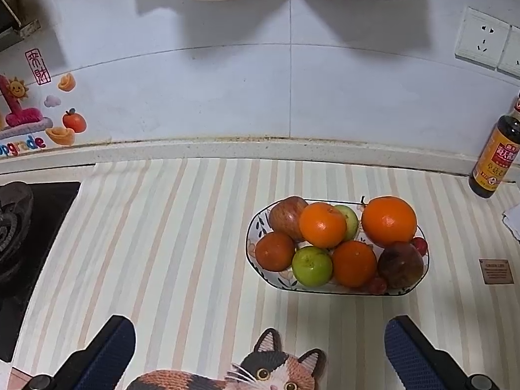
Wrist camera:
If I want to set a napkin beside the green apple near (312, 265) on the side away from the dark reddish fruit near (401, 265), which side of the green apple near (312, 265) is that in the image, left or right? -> Left
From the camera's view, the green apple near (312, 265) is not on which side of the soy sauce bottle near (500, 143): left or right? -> Right
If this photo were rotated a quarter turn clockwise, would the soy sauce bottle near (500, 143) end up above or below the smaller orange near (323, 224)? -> Below
